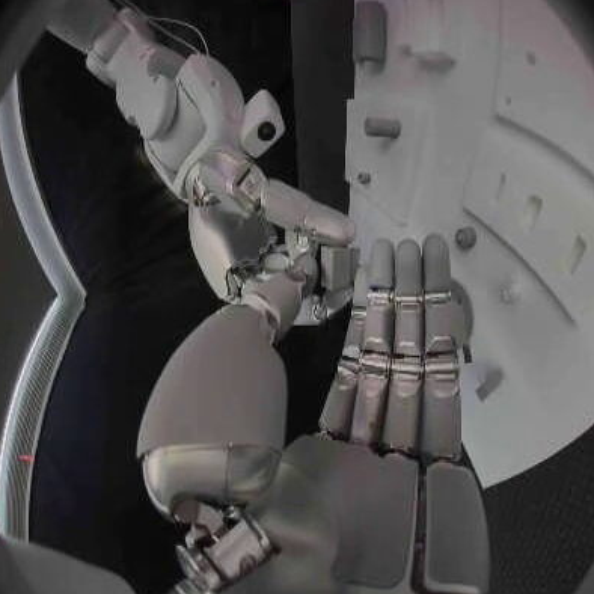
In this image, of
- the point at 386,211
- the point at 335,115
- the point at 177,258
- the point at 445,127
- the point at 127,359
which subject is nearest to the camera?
the point at 445,127

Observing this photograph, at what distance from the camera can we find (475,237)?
4.78 inches

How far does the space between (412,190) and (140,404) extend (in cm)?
93.9

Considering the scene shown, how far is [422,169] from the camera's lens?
0.530 ft

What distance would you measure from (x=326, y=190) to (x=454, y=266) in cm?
33.1

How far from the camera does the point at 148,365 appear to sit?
72.6 cm

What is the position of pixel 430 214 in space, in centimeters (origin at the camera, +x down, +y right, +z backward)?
(-6.6, 12.7, -16.7)

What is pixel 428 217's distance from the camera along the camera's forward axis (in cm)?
17.0

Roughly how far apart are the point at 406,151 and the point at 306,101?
36.8 centimetres

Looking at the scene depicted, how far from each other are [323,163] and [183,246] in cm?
109.1

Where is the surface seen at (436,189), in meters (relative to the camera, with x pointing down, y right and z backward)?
(-0.082, 0.125, -0.151)

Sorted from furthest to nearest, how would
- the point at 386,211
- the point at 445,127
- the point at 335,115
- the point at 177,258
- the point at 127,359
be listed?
the point at 177,258, the point at 127,359, the point at 335,115, the point at 386,211, the point at 445,127

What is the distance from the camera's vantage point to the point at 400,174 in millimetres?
183

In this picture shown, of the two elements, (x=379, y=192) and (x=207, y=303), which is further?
(x=207, y=303)

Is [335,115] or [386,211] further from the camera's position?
[335,115]

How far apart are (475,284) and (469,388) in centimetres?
8.2

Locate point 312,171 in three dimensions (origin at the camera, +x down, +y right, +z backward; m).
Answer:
(-0.254, 0.037, -0.482)

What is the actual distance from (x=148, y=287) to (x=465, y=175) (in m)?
1.380

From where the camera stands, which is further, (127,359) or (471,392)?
(127,359)

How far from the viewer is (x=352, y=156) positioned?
262 mm

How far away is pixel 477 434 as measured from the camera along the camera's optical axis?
131mm

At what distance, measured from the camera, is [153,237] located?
109.0cm

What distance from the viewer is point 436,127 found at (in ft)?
0.431
